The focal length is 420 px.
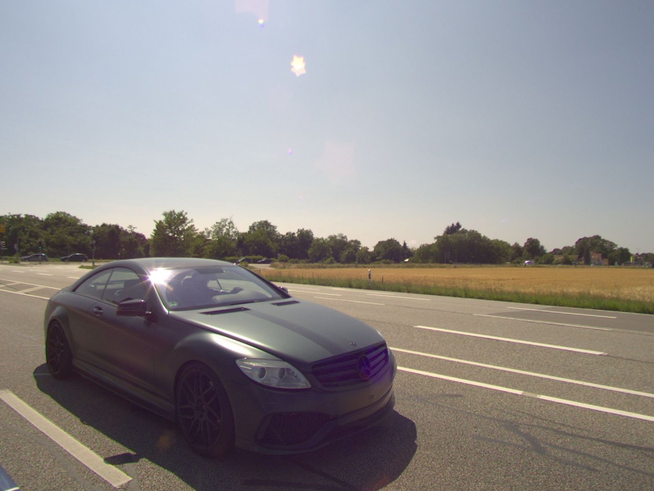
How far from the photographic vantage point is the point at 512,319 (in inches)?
415

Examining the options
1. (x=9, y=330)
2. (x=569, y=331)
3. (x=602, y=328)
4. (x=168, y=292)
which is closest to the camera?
(x=168, y=292)

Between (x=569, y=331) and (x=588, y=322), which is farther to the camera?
(x=588, y=322)

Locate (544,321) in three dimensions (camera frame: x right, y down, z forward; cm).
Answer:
(531, 180, 1050)

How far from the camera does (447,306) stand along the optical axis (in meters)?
13.9

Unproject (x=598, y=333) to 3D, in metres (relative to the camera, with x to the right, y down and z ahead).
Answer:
(5.42, 1.71, 8.64)

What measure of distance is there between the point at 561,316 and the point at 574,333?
13.2 ft

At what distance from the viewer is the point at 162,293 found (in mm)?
5931

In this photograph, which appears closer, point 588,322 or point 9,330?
point 9,330

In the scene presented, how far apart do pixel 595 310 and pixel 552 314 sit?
3474mm

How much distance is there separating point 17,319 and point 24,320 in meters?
0.38

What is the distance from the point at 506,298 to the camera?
57.2ft

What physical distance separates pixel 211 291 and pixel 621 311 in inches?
575

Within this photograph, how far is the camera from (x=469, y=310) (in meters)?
12.9

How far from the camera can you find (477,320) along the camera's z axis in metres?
9.96

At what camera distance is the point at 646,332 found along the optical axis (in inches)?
357

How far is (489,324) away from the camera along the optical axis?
374 inches

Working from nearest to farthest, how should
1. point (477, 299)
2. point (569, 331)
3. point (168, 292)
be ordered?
point (168, 292) → point (569, 331) → point (477, 299)

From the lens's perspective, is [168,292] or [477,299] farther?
[477,299]

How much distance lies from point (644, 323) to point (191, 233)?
4813cm

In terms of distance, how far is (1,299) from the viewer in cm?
1314

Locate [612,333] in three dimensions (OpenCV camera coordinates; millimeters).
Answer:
(5717, 1721, 8680)

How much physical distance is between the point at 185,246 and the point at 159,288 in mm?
50133
